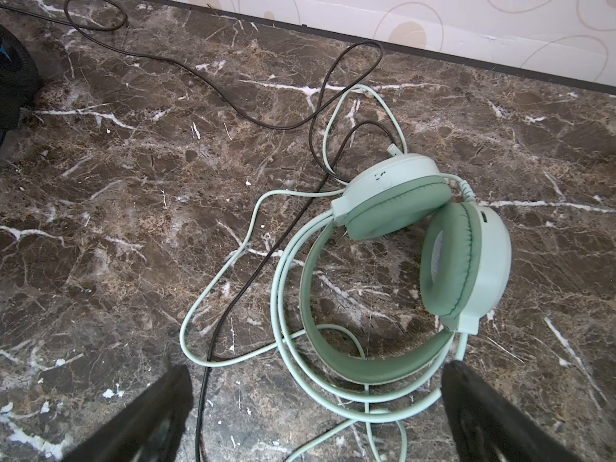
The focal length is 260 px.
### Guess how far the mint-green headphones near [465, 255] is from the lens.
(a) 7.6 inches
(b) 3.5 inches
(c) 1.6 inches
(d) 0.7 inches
a

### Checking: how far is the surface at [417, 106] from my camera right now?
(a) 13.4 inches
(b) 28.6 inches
a

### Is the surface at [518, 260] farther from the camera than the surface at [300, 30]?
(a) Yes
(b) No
b

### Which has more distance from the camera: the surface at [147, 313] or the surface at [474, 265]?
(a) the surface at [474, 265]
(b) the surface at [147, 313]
b

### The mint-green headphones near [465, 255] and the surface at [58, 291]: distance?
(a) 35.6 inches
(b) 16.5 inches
b

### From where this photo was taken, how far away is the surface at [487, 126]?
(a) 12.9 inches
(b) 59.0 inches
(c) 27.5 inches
a

